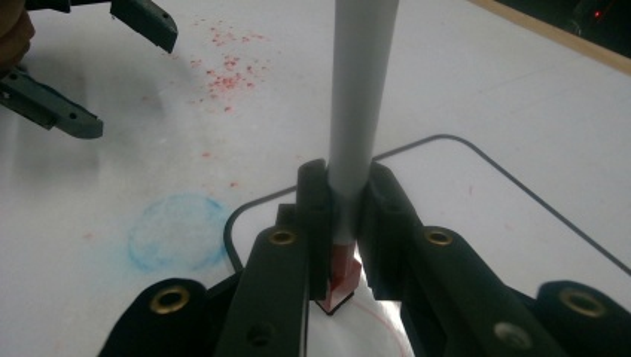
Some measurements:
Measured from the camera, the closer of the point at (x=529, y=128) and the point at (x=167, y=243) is the point at (x=167, y=243).
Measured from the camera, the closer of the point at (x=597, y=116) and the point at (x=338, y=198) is the point at (x=338, y=198).
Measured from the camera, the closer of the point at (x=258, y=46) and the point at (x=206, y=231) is the point at (x=206, y=231).
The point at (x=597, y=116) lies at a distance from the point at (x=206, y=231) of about 287 mm.
